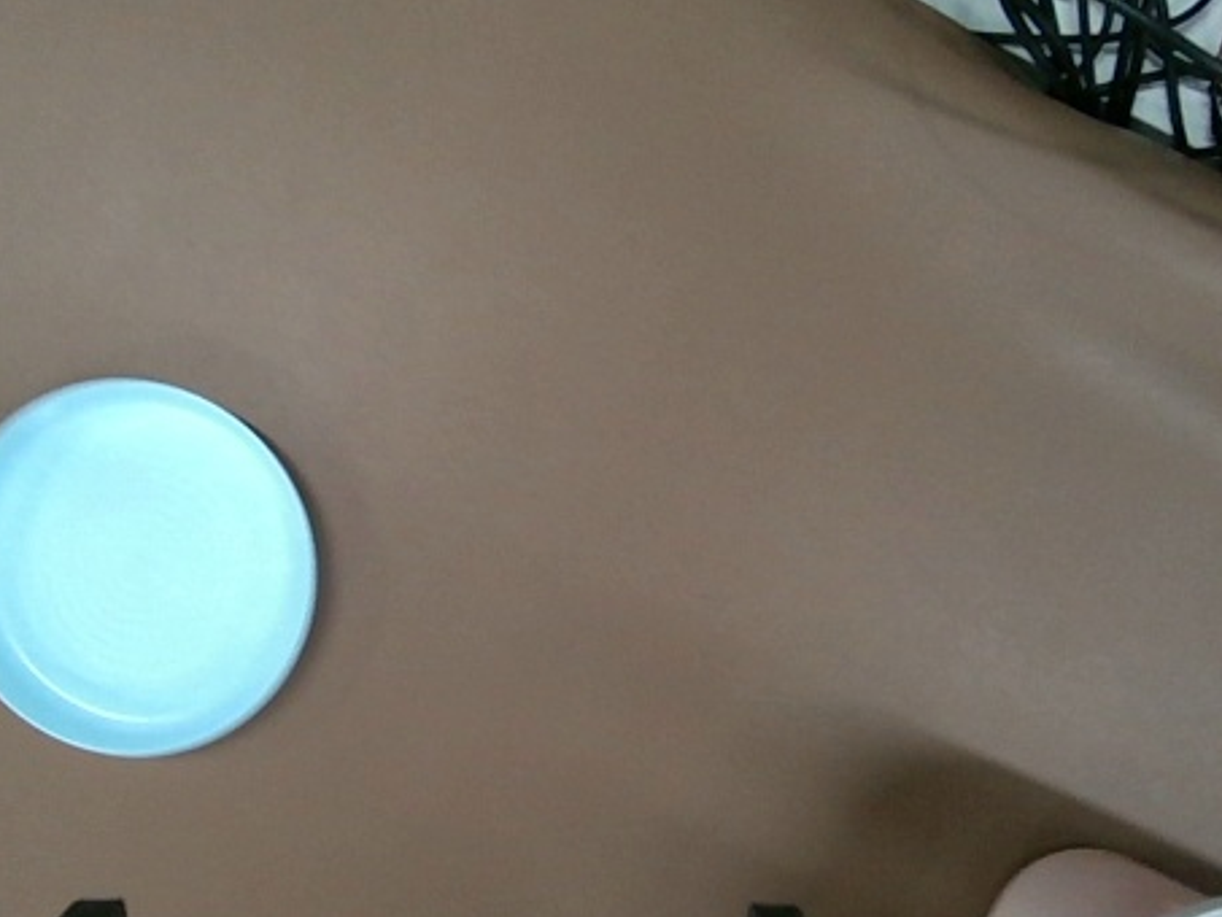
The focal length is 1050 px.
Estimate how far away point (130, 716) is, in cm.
52.8
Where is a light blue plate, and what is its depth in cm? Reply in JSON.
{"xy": [130, 570], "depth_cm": 52.4}
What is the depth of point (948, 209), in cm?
50.5
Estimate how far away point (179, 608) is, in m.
0.525
